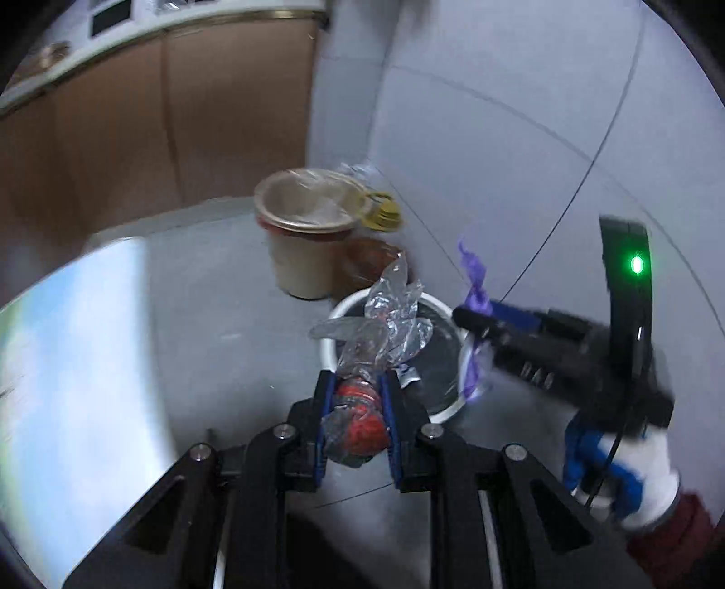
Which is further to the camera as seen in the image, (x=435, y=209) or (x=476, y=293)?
(x=435, y=209)

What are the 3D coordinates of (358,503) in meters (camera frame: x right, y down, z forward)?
(-0.001, 0.407, 0.467)

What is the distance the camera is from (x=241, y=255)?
2.718ft

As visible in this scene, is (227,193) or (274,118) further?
(227,193)

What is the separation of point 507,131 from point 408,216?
0.329 meters

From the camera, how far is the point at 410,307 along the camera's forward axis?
17.4 centimetres

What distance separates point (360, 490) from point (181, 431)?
419mm

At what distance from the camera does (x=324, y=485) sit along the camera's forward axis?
0.485 metres

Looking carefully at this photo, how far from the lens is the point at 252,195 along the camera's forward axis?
2.948 feet

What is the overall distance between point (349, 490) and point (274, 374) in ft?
1.040

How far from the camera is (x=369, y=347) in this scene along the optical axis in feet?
0.476

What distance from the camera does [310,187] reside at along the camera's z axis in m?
0.681

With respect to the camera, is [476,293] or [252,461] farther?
[476,293]

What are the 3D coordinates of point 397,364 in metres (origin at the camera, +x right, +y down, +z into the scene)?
(0.020, 0.031, 0.144)

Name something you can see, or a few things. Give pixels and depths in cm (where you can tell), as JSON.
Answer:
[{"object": "clear wrapper", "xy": [363, 361]}, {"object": "white bin", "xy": [442, 408], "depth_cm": 37.0}]

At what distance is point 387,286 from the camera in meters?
0.182

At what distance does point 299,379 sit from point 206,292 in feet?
1.253

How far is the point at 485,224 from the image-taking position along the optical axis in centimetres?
39.4
